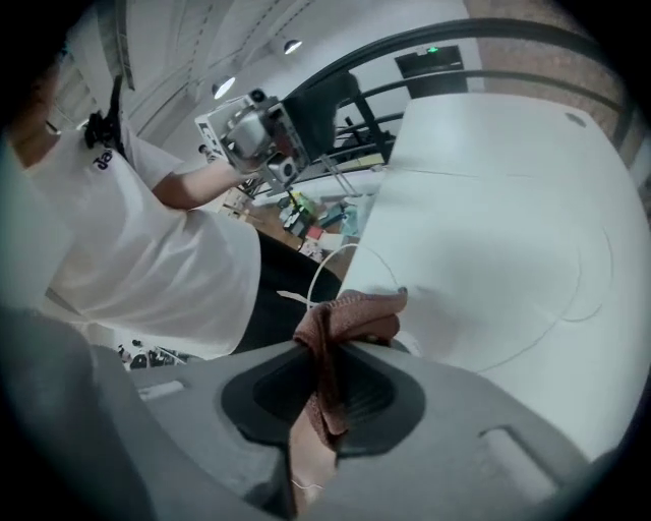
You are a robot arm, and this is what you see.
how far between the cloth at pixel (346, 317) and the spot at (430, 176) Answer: Approx. 28.7 cm
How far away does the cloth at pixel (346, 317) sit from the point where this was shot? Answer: Approx. 10.4 cm
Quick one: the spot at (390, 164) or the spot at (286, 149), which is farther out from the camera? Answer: The spot at (390, 164)
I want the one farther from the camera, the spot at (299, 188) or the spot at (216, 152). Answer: The spot at (299, 188)
